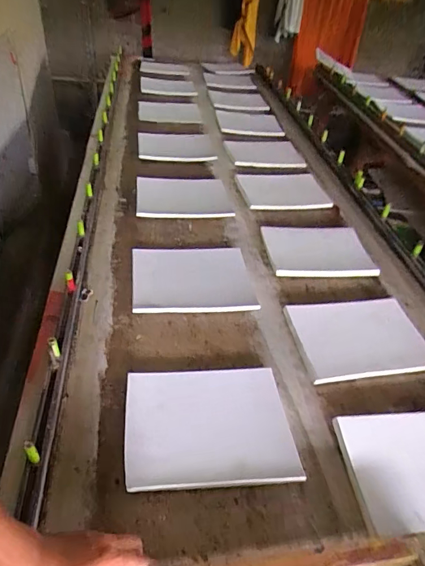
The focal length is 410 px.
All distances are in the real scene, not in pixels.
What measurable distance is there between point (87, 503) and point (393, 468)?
459 millimetres

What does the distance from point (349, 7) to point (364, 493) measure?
7.942 feet

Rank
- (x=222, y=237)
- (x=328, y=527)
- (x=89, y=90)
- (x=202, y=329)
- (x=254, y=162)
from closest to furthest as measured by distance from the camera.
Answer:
(x=328, y=527) < (x=202, y=329) < (x=222, y=237) < (x=254, y=162) < (x=89, y=90)

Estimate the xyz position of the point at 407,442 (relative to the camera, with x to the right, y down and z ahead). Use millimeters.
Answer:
(317, 259, 663)

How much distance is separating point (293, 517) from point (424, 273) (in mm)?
652

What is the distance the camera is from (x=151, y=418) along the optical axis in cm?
66.3

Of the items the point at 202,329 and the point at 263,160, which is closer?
the point at 202,329

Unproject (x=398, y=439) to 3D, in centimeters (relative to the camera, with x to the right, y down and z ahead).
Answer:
(30.2, 25.5, 66.4)

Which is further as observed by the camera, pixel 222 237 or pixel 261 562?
pixel 222 237

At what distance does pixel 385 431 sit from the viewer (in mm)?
671

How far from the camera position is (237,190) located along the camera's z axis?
1.244 m

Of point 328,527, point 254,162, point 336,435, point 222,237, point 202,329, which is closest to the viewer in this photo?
point 328,527

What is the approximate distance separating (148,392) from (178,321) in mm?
180

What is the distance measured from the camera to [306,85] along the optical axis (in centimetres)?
233.3

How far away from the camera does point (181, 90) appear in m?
1.729

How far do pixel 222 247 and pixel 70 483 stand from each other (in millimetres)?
618

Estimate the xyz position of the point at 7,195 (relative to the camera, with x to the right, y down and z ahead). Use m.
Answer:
(-0.742, -0.318, 1.476)

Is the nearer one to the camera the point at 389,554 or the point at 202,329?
the point at 389,554

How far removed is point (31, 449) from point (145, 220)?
2.106ft

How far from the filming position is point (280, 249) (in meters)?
1.039

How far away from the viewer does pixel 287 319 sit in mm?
862

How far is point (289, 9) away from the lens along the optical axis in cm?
203.2

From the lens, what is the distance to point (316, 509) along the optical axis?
1.925ft
